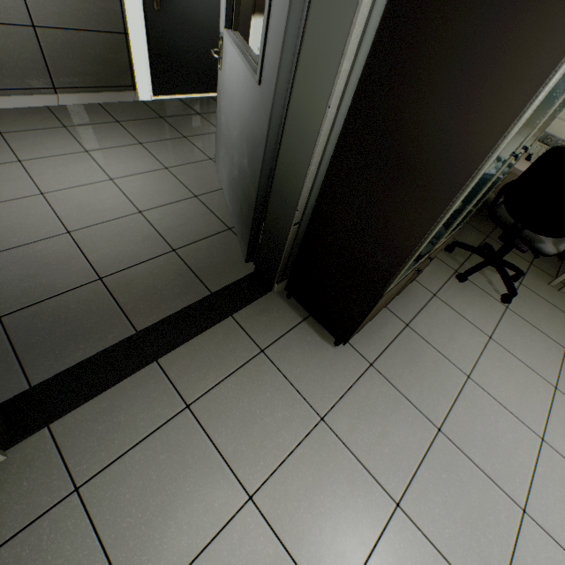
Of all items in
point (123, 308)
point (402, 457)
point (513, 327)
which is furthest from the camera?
point (513, 327)

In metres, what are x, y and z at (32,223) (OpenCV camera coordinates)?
(-1.72, -0.40, 1.94)

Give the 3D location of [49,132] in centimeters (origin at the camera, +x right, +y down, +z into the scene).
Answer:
(-220, -141, 267)

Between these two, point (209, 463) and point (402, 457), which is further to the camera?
point (402, 457)

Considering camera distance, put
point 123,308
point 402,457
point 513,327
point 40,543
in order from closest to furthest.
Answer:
point 40,543
point 402,457
point 123,308
point 513,327

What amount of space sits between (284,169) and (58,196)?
1.88 metres

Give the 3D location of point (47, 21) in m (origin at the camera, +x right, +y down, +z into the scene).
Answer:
(-2.16, -2.40, 2.59)

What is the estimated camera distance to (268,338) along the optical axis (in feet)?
5.82

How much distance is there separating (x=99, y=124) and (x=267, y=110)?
8.39ft

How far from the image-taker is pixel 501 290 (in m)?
2.62

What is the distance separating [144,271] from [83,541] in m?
1.35

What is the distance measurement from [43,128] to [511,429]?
4.48 metres

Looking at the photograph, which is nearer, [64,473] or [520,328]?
[64,473]

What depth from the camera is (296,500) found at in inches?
50.3

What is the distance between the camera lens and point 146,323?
1660 millimetres

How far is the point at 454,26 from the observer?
2.59 ft

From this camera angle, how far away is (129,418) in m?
1.34

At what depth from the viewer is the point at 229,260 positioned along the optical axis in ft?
6.96

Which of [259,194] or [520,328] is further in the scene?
[520,328]

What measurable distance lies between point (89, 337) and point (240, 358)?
0.83 m

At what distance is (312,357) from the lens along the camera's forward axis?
1.75 metres

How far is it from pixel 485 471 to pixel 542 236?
1.79 meters

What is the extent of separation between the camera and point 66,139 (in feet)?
8.73
